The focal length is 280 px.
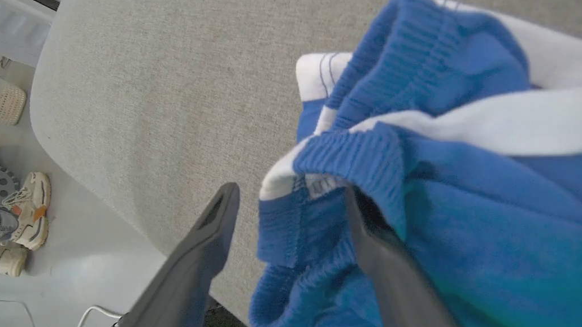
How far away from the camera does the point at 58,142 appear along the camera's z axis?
31.0 cm

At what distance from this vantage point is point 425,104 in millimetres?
101

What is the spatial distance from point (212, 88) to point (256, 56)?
38 mm

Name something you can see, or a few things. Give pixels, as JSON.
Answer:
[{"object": "shorts", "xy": [469, 224]}]

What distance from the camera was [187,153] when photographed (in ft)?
0.634

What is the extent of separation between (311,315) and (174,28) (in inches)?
8.31

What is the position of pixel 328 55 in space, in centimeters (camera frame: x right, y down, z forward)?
(1.8, -5.2, 13.3)

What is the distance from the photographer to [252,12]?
0.561ft

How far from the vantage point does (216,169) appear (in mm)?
178

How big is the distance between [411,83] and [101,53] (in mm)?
289

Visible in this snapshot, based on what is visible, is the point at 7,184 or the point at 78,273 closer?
the point at 78,273

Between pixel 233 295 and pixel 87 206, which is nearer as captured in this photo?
pixel 233 295

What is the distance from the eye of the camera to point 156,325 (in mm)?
59

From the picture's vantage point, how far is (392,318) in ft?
0.218

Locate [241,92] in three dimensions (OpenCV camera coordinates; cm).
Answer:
(-3.0, -4.3, 16.9)

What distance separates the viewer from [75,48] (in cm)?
29.9

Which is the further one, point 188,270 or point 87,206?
point 87,206
